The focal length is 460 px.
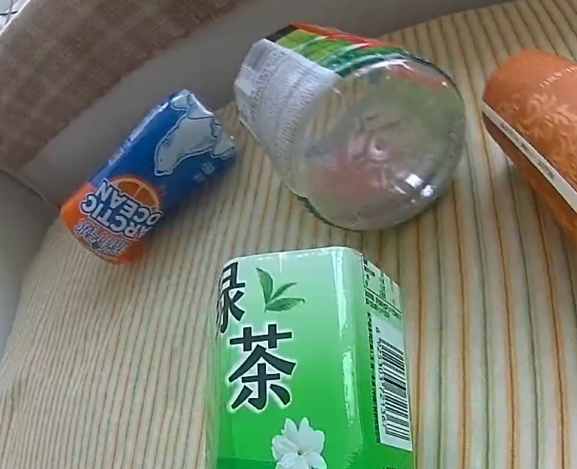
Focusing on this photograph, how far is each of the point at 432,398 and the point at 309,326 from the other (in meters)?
0.083

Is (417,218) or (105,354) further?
(105,354)

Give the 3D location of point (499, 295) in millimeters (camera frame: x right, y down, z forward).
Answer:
(84, 21, 170)

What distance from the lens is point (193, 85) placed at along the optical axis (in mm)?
426

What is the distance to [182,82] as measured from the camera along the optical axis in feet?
1.386

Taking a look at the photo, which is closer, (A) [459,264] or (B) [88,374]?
(A) [459,264]

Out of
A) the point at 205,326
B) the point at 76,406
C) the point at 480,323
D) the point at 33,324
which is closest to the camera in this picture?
the point at 480,323

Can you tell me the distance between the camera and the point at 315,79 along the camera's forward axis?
173 millimetres

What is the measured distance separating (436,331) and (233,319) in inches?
3.89

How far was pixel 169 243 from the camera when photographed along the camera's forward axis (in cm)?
31.7

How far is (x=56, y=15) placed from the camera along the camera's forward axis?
345 millimetres

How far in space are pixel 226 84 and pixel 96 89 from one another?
13.1 cm

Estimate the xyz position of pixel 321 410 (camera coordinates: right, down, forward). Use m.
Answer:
(0.007, 0.038, 0.095)

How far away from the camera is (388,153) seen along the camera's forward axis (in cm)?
18.4

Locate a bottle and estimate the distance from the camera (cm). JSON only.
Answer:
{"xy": [312, 441], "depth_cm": 9.2}

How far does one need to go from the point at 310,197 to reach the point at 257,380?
0.094 metres

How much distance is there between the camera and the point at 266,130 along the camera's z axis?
7.71 inches

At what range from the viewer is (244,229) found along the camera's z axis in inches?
10.87
